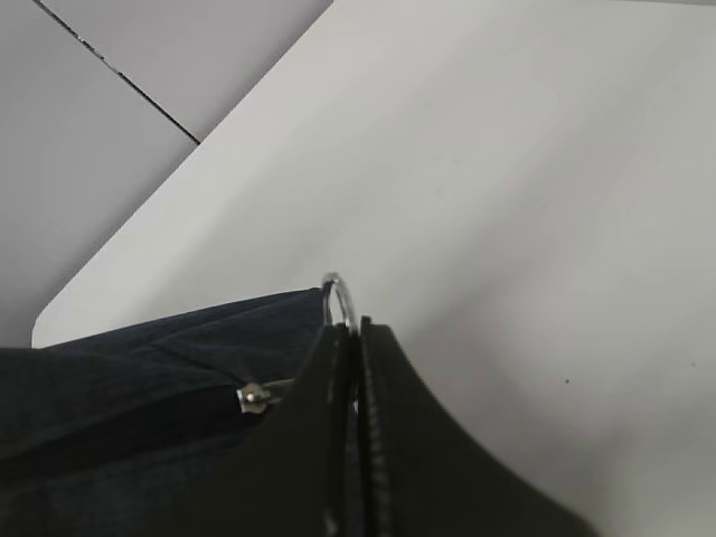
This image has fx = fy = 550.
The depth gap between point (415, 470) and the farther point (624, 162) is 24.4 cm.
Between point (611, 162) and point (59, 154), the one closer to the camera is point (611, 162).
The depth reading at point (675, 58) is 33.8 cm.
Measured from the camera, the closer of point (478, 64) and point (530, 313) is point (530, 313).
